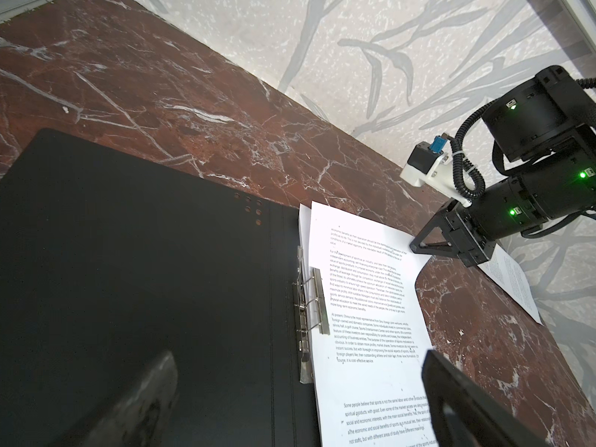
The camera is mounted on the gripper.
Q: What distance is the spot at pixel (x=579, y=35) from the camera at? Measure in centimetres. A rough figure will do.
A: Estimated at 48 cm.
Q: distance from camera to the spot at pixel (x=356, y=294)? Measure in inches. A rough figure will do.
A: 13 in or so.
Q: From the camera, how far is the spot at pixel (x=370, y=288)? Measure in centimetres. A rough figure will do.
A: It's about 35 cm away.
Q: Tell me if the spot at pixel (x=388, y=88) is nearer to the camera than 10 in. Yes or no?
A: No.
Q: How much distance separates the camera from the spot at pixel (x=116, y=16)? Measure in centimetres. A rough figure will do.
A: 38 cm, roughly.
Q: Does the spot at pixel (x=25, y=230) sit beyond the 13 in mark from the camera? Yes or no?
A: No.
